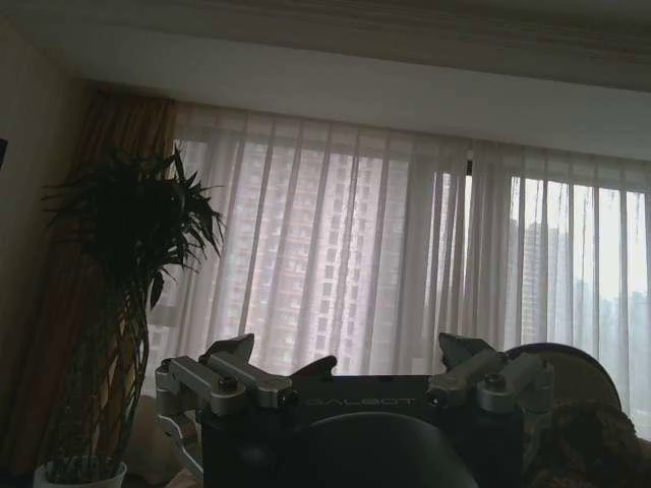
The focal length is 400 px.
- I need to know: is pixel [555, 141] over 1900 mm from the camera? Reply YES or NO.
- YES
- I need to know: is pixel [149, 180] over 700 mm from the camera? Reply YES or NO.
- YES
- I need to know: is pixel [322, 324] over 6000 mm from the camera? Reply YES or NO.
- NO
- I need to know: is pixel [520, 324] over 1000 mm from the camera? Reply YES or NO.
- YES
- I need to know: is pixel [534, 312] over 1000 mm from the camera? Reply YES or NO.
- YES
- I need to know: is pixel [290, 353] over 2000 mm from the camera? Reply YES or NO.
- YES
